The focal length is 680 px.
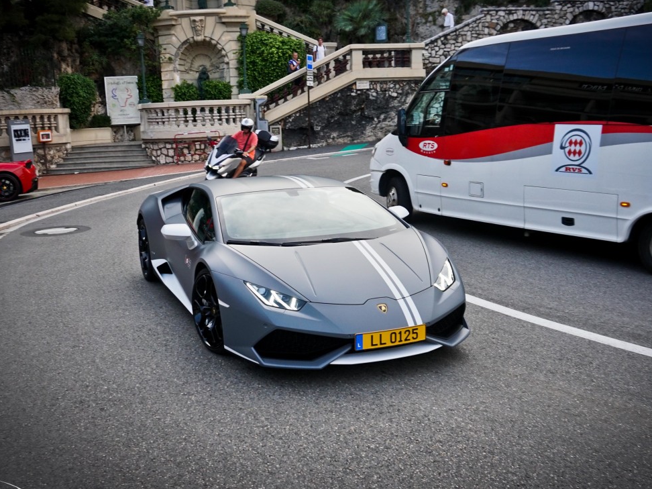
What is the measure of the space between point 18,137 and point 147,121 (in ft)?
16.0

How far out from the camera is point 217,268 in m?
5.40

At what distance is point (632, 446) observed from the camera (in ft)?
13.0

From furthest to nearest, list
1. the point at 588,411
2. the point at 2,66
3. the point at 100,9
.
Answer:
the point at 100,9
the point at 2,66
the point at 588,411

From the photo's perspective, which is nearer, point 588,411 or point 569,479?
point 569,479

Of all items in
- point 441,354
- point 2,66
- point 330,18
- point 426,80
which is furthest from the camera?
point 330,18

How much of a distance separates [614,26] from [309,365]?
5867 mm

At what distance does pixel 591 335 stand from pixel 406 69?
2366 centimetres

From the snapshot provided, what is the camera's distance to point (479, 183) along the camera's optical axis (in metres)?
9.80

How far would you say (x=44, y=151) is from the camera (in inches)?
981

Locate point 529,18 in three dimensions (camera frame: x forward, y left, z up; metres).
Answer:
(33.25, -10.01, 11.11)

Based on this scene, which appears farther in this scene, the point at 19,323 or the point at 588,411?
the point at 19,323

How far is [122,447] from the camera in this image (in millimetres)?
4124

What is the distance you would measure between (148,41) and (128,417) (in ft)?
107

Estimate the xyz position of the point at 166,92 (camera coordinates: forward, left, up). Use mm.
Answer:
(34945, 8124, 7741)

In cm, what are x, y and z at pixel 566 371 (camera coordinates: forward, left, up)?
(508, -180, -95)

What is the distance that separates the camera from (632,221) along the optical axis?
794 centimetres

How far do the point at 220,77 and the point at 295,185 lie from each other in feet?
103

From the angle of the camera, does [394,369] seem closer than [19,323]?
Yes

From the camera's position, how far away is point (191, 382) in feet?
16.7

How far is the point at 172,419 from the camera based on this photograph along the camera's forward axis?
4.48m

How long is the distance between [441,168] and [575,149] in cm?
243

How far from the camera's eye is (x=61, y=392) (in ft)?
16.4
